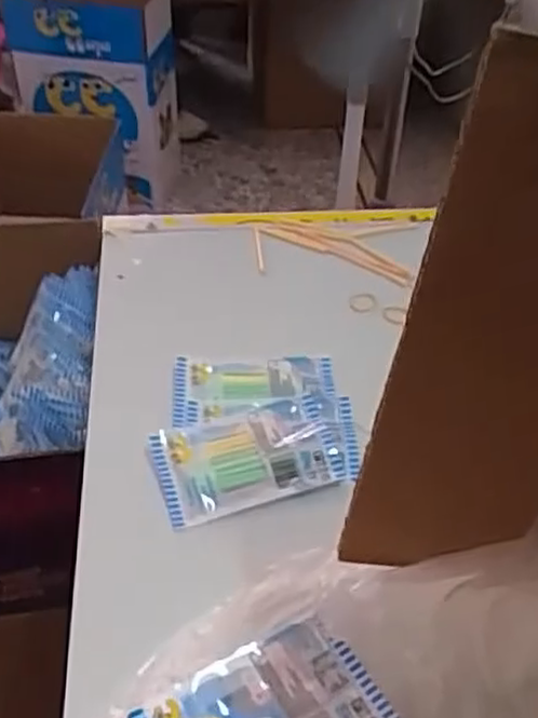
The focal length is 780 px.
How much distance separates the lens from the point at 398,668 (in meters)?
0.340

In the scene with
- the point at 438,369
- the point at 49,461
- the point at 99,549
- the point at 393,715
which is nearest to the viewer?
the point at 438,369

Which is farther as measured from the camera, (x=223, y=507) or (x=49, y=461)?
(x=49, y=461)

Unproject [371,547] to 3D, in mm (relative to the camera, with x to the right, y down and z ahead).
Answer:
(48, 89, 362)

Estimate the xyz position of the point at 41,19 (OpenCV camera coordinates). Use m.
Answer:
(-0.481, -0.716, 1.697)

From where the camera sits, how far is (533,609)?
34.7 cm

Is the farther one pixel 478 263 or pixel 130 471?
pixel 130 471

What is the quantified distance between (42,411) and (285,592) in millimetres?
264

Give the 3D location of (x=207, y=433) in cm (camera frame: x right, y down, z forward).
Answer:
(-3.7, 4.5, 47.2)

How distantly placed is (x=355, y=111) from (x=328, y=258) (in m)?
1.001

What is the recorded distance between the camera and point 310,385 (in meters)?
0.512

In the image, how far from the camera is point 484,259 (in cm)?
27.1

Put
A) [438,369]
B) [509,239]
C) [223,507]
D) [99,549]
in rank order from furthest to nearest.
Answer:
[99,549]
[223,507]
[438,369]
[509,239]

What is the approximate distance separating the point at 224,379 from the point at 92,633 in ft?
1.067

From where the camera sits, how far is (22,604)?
25.29 inches

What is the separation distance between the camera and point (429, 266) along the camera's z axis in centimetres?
27.0

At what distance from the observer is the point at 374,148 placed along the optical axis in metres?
1.605

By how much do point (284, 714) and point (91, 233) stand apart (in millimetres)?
475

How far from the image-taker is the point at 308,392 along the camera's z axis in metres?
0.499

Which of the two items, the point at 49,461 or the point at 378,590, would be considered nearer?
the point at 378,590

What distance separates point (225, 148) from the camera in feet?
7.219

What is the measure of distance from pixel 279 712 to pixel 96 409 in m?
0.379

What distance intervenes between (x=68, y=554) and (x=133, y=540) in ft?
0.395
